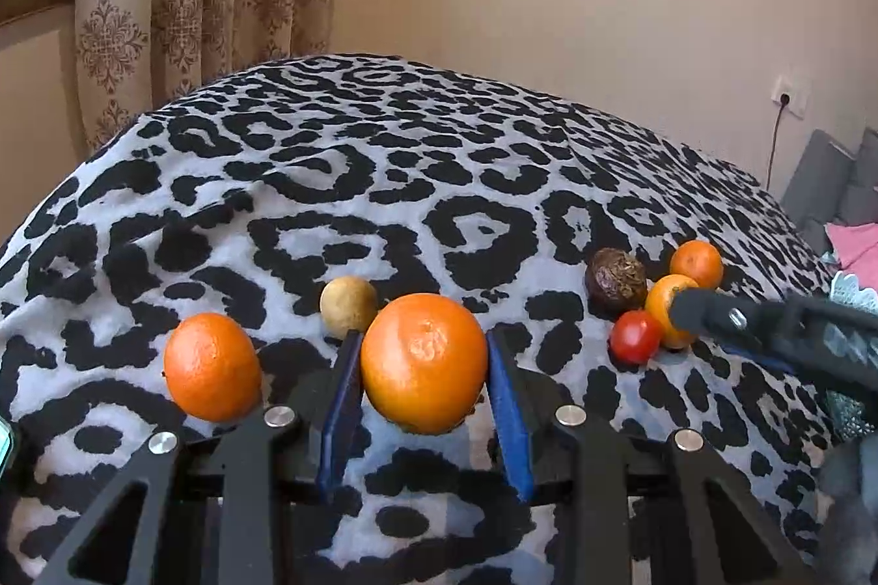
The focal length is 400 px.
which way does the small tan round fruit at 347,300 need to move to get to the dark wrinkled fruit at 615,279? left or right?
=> right
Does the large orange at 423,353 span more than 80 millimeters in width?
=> No
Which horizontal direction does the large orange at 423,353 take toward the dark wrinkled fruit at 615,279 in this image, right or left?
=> right
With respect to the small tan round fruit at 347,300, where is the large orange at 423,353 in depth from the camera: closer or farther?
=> closer
